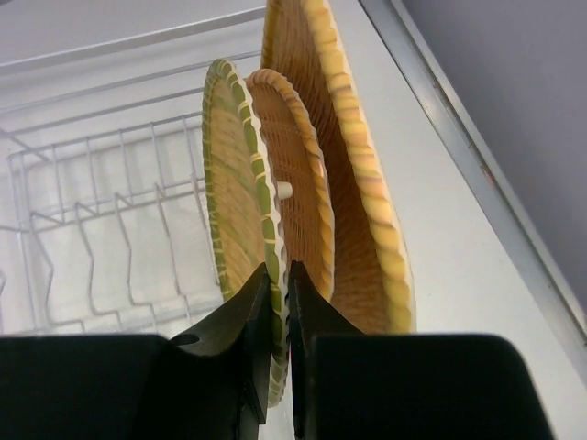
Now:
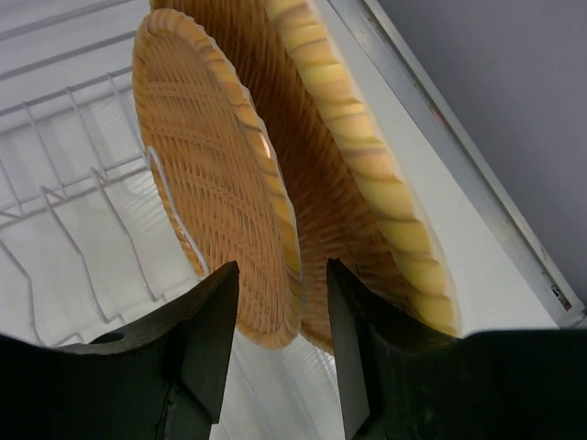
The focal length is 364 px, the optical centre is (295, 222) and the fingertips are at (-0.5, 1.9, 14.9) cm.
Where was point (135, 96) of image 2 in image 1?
[203, 133]
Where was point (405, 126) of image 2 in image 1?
[454, 181]
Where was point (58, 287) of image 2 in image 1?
[110, 273]
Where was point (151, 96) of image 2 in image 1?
[213, 136]
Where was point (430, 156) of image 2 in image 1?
[475, 210]
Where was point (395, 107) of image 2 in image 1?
[447, 164]
